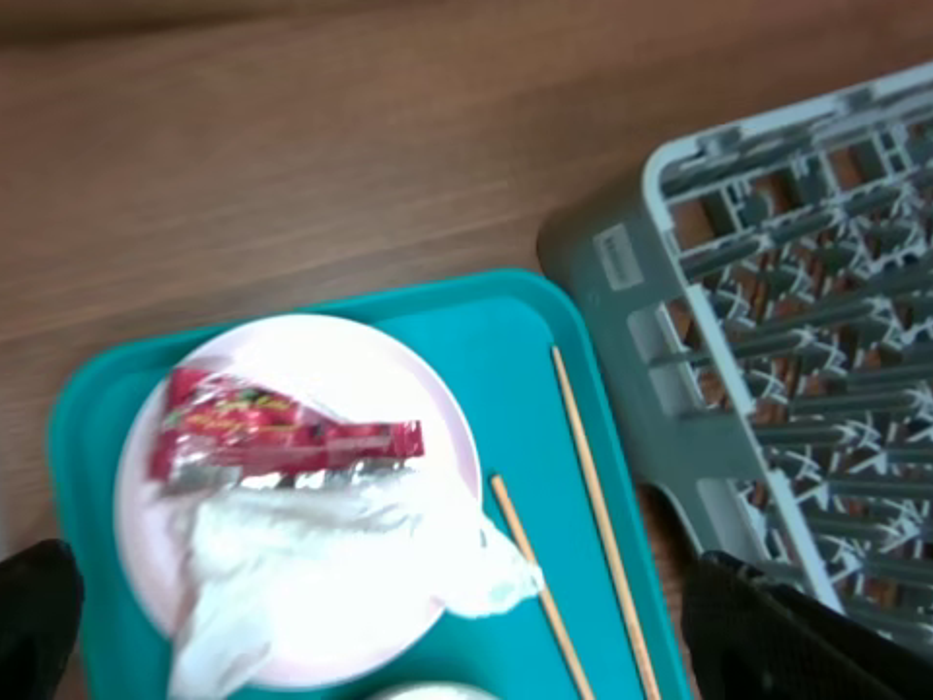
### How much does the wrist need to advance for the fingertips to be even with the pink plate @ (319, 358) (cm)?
approx. 23.2 centimeters

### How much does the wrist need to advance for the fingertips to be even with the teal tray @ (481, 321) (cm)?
approx. 27.7 centimeters

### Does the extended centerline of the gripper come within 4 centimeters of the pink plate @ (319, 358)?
no

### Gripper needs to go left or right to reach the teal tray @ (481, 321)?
right

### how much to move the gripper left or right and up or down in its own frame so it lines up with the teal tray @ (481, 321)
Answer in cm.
right: 5.7 centimeters, down: 7.8 centimeters

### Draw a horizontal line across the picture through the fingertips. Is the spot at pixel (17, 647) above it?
no

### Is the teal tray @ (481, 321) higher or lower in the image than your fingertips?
higher

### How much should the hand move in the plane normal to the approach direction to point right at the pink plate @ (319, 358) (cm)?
left: 3.5 centimeters, down: 8.0 centimeters

